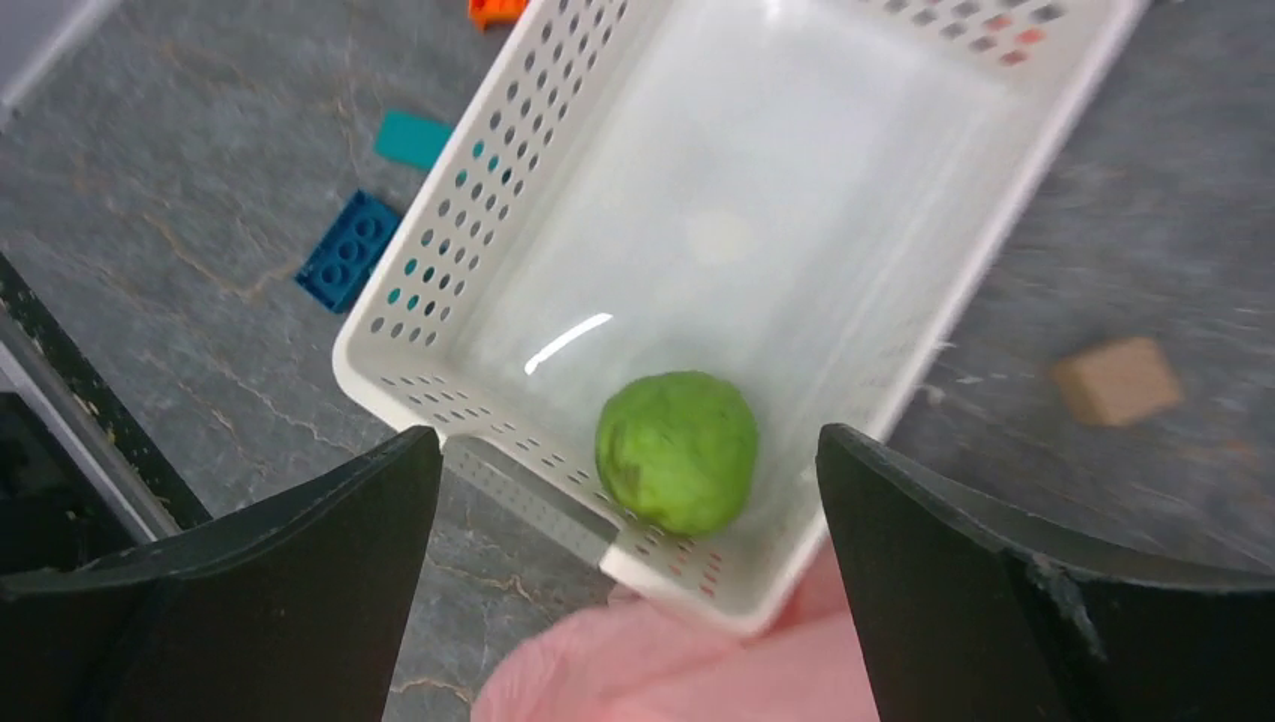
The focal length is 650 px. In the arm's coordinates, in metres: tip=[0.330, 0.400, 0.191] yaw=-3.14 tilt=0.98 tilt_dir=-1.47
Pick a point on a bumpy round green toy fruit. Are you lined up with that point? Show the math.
Bumpy round green toy fruit: at (678, 424)
Spot straight below the gripper: (672, 431)
Gap right in the picture ~ 0.003 m
Gap up in the picture ~ 0.003 m
Picture right, in the arm's axes = (cos(yaw), sin(yaw)) = (cos(-3.14), sin(-3.14)) = (-1.000, -0.002)
Picture up, in the arm's axes = (-sin(yaw), cos(yaw)) = (0.002, -1.000)
Move = gap right * picture right + gap up * picture up = 0.003 * (-1.000, -0.002) + 0.003 * (0.002, -1.000) = (-0.003, -0.003) m
Goal = tip + move = (0.330, 0.400) + (-0.003, -0.003) = (0.327, 0.397) m
Distance to move = sqrt((-0.003)**2 + (-0.003)**2) = 0.004 m
Lined up (within 0.02 m)? 0.004 < 0.02, so yes
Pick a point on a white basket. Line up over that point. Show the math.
White basket: at (723, 196)
Spot straight below the gripper: (672, 431)
Gap right in the picture ~ 0.022 m
Gap up in the picture ~ 0.119 m
Picture right, in the arm's axes = (cos(yaw), sin(yaw)) = (cos(-3.14), sin(-3.14)) = (-1.000, -0.002)
Picture up, in the arm's axes = (-sin(yaw), cos(yaw)) = (0.002, -1.000)
Move = gap right * picture right + gap up * picture up = 0.022 * (-1.000, -0.002) + 0.119 * (0.002, -1.000) = (-0.022, -0.119) m
Goal = tip + move = (0.330, 0.400) + (-0.022, -0.119) = (0.308, 0.281) m
Distance to move = sqrt((-0.022)**2 + (-0.119)**2) = 0.121 m
Lined up to begin with (within 0.02 m)? 0.121 >= 0.02, so no
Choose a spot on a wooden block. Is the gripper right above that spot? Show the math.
Wooden block: at (1117, 382)
Spot straight below the gripper: (672, 431)
Gap right in the picture ~ 0.187 m
Gap up in the picture ~ 0.020 m
Picture right, in the arm's axes = (cos(yaw), sin(yaw)) = (cos(-3.14), sin(-3.14)) = (-1.000, -0.002)
Picture up, in the arm's axes = (-sin(yaw), cos(yaw)) = (0.002, -1.000)
Move = gap right * picture right + gap up * picture up = 0.187 * (-1.000, -0.002) + 0.020 * (0.002, -1.000) = (-0.187, -0.020) m
Goal = tip + move = (0.330, 0.400) + (-0.187, -0.020) = (0.143, 0.380) m
Distance to move = sqrt((-0.187)**2 + (-0.020)**2) = 0.188 m
Lined up (within 0.02 m)? 0.188 >= 0.02, so no
